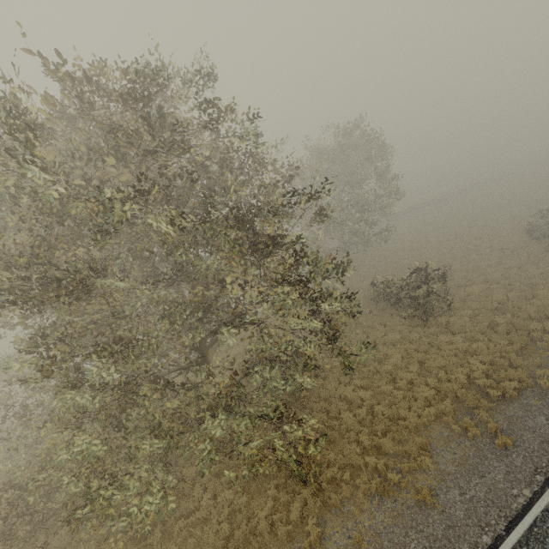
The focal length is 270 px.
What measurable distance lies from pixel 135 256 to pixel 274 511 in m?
10.5

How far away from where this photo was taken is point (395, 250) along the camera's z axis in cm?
3086

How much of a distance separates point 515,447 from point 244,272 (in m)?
11.9

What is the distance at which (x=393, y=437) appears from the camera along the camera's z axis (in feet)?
38.5

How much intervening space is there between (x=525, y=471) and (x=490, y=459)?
947 mm

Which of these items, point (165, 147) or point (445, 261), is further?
point (445, 261)

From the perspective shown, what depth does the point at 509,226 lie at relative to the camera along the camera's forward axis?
29438 mm

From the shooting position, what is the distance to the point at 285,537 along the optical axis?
9.09 meters

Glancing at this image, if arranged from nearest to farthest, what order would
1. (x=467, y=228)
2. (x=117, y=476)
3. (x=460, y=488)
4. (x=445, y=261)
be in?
(x=117, y=476)
(x=460, y=488)
(x=445, y=261)
(x=467, y=228)

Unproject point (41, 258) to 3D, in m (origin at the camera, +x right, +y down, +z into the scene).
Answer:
(-4.85, -0.33, 5.72)

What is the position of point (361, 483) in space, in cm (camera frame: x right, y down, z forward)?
(323, 776, 1020)

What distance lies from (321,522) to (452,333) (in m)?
12.9

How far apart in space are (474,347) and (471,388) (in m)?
2.82

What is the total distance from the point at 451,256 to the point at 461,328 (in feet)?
38.9

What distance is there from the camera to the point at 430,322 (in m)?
17.5

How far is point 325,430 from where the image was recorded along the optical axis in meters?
12.3

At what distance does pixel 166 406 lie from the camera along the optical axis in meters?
8.73

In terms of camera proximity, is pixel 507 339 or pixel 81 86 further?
pixel 507 339

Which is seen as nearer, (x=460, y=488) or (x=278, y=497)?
(x=460, y=488)

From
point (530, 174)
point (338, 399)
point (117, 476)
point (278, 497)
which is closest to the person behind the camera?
point (117, 476)
